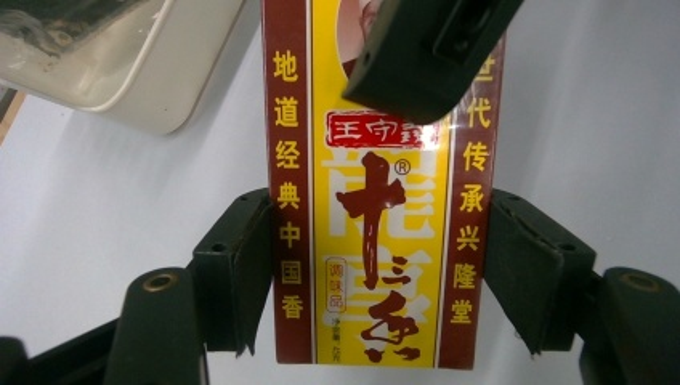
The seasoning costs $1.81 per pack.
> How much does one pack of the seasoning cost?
One pack of the seasoning costs $1.81.
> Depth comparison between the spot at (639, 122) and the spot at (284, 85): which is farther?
spot at (639, 122)
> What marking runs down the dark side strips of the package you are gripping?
Yellow Chinese characters run vertically down both strips.
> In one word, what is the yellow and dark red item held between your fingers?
Box
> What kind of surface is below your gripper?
A plain white surface
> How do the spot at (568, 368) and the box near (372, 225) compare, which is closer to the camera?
box near (372, 225)
